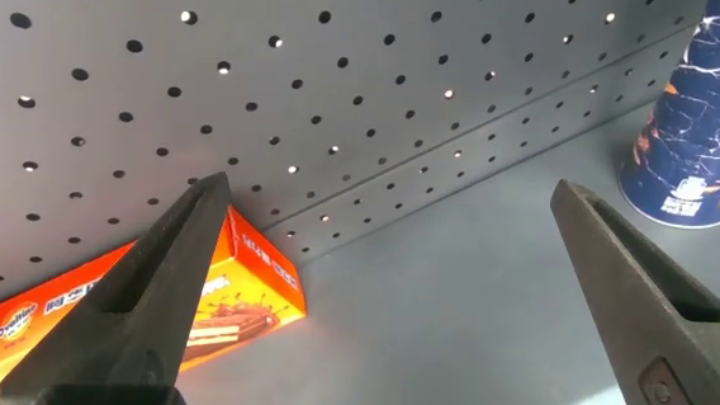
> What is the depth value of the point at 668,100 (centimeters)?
Close to 20.1 centimeters.
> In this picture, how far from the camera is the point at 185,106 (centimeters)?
About 18.8 centimeters.
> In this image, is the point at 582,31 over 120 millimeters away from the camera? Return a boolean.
true
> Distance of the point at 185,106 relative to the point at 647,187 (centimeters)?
Somewhere around 25.7 centimeters.
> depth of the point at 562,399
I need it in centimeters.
21.5 centimeters or so.
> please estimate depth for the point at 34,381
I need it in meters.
About 0.064 meters.
